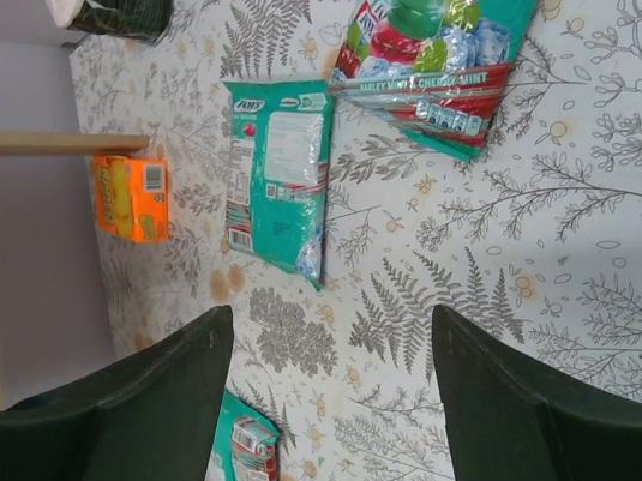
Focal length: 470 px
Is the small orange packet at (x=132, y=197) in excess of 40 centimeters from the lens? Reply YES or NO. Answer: YES
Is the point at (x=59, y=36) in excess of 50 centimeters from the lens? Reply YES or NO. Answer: YES
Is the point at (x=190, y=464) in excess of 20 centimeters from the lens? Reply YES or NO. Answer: NO
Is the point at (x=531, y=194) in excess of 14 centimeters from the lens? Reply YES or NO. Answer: YES
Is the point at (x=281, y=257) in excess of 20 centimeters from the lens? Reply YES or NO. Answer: YES
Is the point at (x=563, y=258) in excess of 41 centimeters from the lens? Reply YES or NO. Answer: NO
